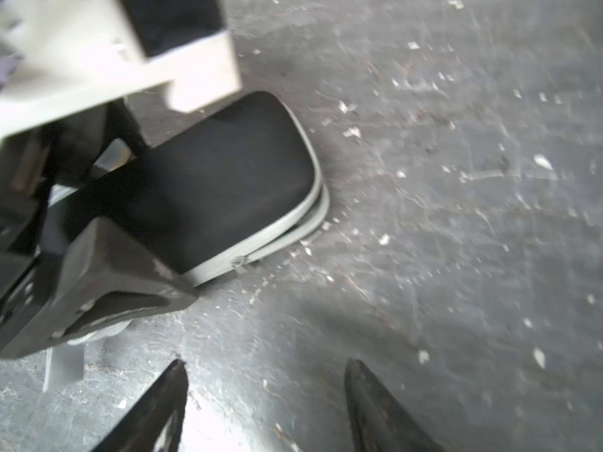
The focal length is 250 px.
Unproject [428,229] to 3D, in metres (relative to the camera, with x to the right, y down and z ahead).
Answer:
(0.077, 0.002, 0.167)

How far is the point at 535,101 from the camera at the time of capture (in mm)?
191

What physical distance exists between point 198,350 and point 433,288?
0.479 ft

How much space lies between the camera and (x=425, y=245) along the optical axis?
0.16m

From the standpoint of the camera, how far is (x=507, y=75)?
201 millimetres

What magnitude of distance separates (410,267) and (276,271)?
82 millimetres

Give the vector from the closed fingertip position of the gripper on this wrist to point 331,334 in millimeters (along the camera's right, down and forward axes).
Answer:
(28, 8, 57)

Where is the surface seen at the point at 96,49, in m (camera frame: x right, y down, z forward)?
(-0.059, -0.047, 0.066)

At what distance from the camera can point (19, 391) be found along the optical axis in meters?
0.15

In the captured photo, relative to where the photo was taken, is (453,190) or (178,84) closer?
(178,84)

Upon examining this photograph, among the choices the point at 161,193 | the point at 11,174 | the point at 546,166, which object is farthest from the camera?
the point at 546,166

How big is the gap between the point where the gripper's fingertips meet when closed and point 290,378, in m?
0.06

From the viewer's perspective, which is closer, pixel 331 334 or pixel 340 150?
pixel 331 334

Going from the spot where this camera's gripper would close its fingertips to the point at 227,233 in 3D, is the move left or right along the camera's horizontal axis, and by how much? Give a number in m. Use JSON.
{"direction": "left", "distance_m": 0.028}

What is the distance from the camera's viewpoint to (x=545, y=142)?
7.07 inches

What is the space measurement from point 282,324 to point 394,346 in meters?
0.06

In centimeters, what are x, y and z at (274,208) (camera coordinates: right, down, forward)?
(-1.5, -0.9, 13.2)

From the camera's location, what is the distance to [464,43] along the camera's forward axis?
217 millimetres

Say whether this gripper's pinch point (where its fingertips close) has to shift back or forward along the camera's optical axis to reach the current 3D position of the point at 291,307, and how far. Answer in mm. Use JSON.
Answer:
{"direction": "forward", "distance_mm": 64}

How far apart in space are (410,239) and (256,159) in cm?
10.5

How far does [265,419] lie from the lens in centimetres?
13.9

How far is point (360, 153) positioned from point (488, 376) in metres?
0.14

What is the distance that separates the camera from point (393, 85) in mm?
211

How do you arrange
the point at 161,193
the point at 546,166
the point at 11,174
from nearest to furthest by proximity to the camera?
the point at 11,174 → the point at 161,193 → the point at 546,166

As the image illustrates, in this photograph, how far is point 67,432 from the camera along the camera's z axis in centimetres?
14.4

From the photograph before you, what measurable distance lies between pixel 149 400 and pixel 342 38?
0.917 ft
